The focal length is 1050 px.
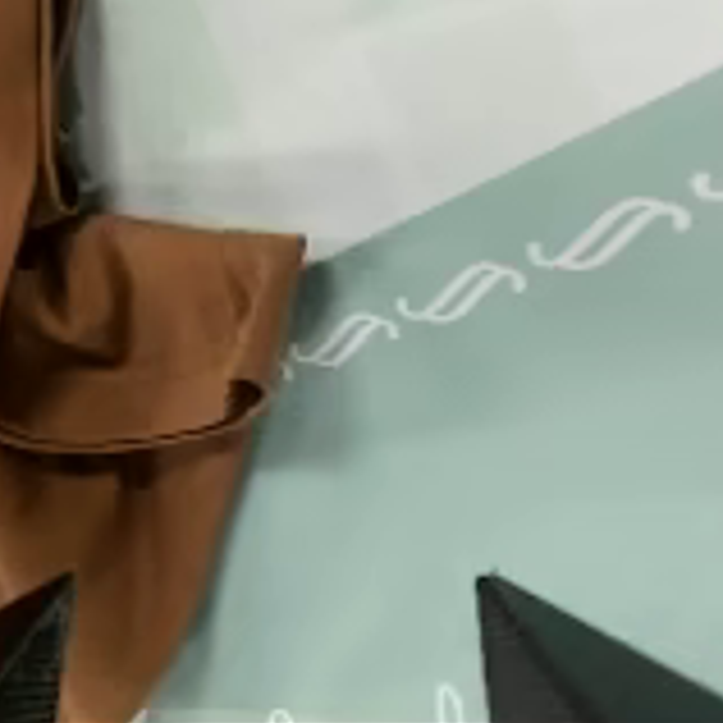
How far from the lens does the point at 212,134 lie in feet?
0.860

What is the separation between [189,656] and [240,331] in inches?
5.27

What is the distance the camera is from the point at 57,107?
293mm

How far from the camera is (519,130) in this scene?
213 mm

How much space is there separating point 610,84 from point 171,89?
0.115 metres

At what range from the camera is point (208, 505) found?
305mm

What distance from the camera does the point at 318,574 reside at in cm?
29.0

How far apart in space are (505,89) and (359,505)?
11.2cm

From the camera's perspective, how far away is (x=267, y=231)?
0.859 ft

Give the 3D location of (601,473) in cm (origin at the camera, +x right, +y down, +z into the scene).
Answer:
(5.1, 2.4, 22.7)

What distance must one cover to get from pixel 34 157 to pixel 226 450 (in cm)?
9.8

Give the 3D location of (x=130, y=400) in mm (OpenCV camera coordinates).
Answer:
(-67, 11, 299)

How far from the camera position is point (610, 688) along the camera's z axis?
146 millimetres

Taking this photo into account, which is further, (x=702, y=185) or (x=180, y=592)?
(x=180, y=592)

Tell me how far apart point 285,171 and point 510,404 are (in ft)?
0.252

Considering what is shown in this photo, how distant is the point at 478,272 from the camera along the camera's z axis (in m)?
0.229

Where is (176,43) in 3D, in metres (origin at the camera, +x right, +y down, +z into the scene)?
(-0.046, -0.079, 0.260)

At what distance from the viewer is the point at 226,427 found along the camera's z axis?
0.273 m

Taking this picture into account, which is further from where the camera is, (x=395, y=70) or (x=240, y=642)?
(x=240, y=642)
